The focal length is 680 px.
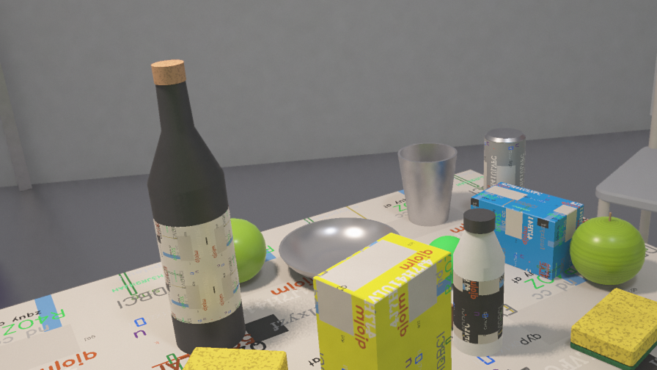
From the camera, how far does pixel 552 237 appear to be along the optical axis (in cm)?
78.1

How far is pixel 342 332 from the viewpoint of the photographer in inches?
20.61

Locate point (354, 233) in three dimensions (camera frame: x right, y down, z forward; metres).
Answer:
(0.035, 0.065, 0.919)

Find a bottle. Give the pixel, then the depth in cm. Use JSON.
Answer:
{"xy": [193, 224], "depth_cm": 65.5}

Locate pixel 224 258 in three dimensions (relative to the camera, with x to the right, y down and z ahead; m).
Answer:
(-0.106, 0.074, 0.686)

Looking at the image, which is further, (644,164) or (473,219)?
(644,164)

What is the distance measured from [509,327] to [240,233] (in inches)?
12.82

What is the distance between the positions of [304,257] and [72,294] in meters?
0.295

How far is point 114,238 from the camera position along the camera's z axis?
2789 mm

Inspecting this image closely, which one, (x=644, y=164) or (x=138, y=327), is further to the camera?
(x=644, y=164)

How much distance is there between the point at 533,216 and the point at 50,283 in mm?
2126

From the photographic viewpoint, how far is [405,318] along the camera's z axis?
521 mm

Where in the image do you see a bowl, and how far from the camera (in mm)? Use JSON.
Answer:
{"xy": [328, 243], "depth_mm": 913}

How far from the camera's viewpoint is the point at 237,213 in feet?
9.626

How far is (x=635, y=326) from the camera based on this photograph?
0.663 m

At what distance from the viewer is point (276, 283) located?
0.841 m

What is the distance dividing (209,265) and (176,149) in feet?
0.397

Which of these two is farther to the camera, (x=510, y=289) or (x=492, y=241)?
(x=510, y=289)

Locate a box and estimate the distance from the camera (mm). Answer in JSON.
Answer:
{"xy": [532, 227], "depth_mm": 797}

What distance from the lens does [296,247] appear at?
88.9 cm
